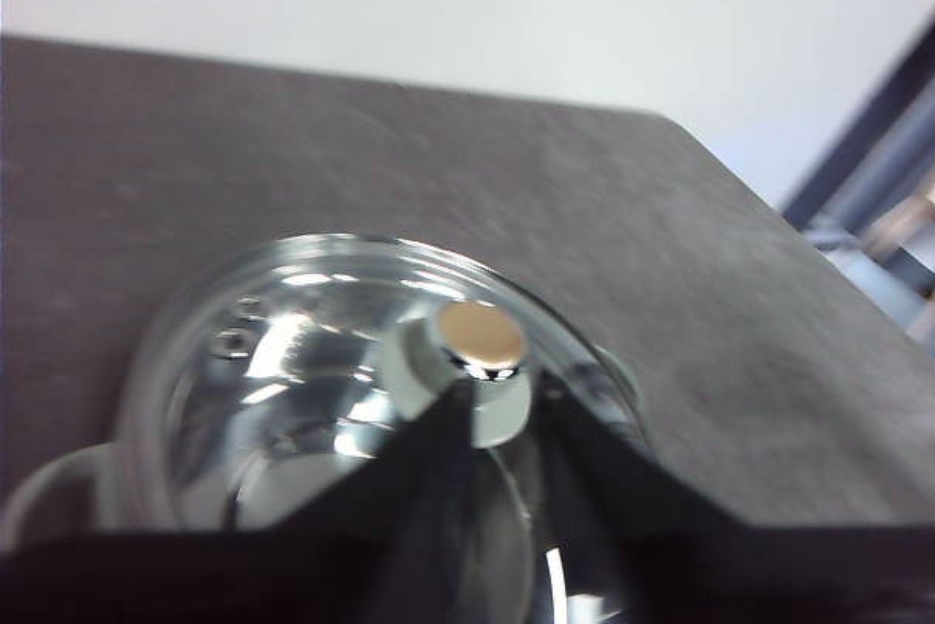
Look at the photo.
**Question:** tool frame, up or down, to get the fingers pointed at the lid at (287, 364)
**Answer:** down

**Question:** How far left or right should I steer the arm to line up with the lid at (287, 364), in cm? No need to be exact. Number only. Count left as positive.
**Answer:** +11

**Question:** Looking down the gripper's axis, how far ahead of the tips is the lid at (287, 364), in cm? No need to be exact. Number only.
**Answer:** 20

